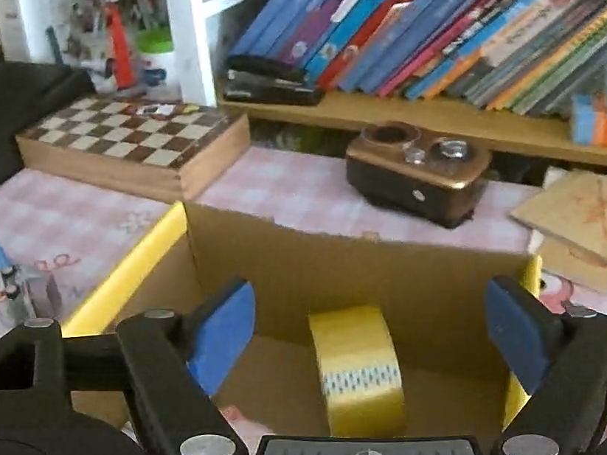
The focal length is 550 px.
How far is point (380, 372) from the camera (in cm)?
28.3
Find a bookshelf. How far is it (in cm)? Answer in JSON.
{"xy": [347, 113], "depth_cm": 65.5}
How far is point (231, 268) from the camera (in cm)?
37.0
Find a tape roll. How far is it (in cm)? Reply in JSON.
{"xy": [355, 349], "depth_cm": 29.1}
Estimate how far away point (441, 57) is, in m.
0.643
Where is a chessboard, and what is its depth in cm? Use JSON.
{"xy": [150, 149], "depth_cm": 57.1}
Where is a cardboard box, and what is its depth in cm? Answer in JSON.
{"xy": [428, 289], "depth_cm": 32.9}
